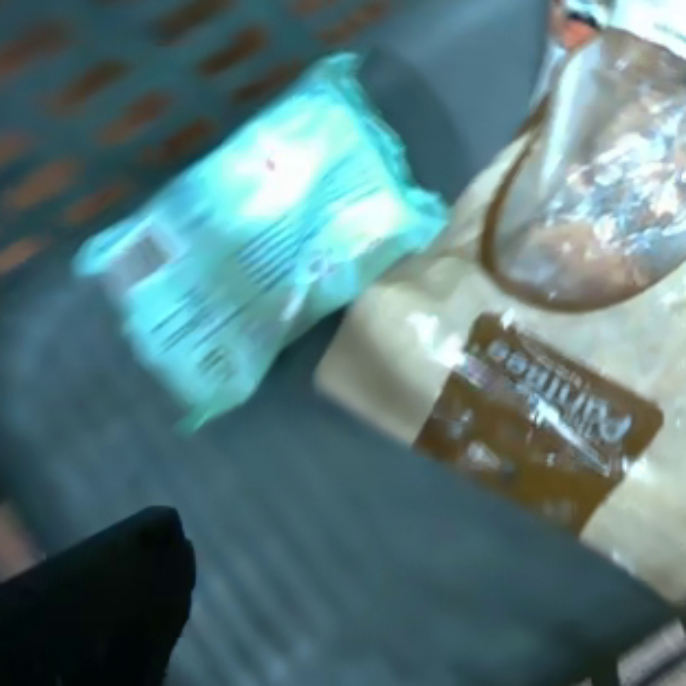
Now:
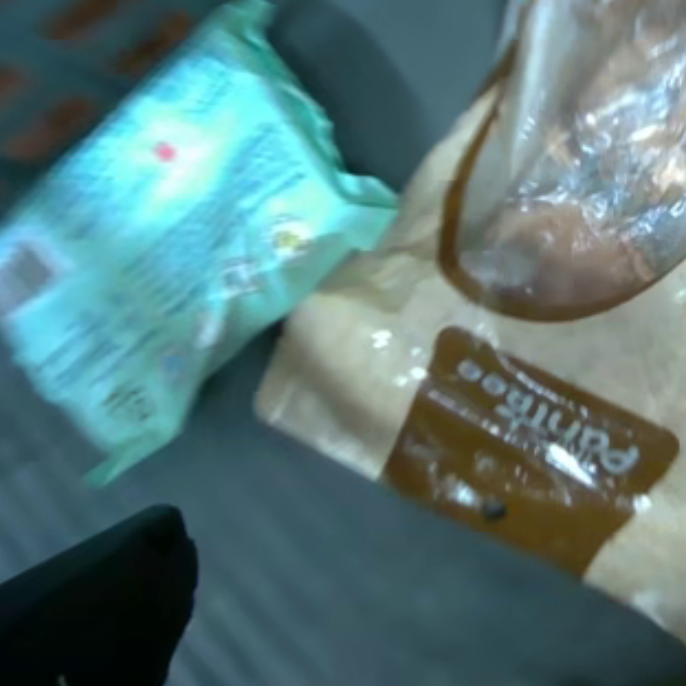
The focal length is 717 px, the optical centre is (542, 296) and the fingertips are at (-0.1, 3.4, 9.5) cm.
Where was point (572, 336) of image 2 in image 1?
[581, 325]
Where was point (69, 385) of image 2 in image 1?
[171, 348]
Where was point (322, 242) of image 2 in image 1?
[388, 241]
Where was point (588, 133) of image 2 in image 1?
[601, 167]
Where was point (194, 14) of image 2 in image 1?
[302, 62]
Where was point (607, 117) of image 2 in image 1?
[617, 156]
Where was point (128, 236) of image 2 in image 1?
[236, 228]
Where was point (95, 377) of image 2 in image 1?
[194, 342]
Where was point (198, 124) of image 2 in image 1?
[299, 145]
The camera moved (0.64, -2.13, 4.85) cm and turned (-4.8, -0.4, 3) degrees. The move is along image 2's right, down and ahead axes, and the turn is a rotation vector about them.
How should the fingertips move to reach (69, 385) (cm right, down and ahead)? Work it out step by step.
Match in image 1: (171, 348)
Lens distortion: small
Without the rotation = (171, 348) rotated by (4.8, 0.4, -3) degrees = (180, 307)
Parallax in x = 180 − 69 = 111 px
Pixels from centre = 180 − 542 = -362 px
Depth = (focal length × move right − pixels from centre × move ahead) / parallax = (717 × 0.64 − (-362) × 4.85) / 111 = (458.88 − (-1755.7)) / 111 = 2214.58 / 111 = 20.0 cm
Right of the camera ≈ -13.4 cm
Down from the camera ≈ 2.5 cm
From the fingertips = (right, down, depth) − fingertips = (-13.4, 2.5, 20.0) − (-0.1, 3.4, 9.5) = (-13.3, -0.9, 10.5) cm
If I closed now, would that point be between the fingertips? no
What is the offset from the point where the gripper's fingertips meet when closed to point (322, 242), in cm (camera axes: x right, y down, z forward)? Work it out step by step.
Match in image 1: (388, 241)
Lens distortion: small
Without the rotation = (388, 241) rotated by (4.8, 0.4, -3) degrees = (388, 188)
Parallax in x = 388 − 322 = 66 px
Pixels from centre = 388 − 542 = -154 px
Depth = (focal length × move right − pixels from centre × move ahead) / parallax = (717 × 0.64 − (-154) × 4.85) / 66 = (458.88 − (-746.9)) / 66 = 1205.78 / 66 = 18.3 cm
Right of the camera = (x − centre x) × depth / focal length = (322 − 542) × 18.3 / 717 = -5.6 cm
Down from the camera = (y − centre y) × depth / focal length = (242 − 296) × 18.3 / 717 = -1.4 cm
From the fingertips = (right, down, depth) − fingertips = (-5.6, -1.4, 18.3) − (-0.1, 3.4, 9.5) = (-5.5, -4.8, 8.8) cm
If I closed now, would that point be between the fingertips? no
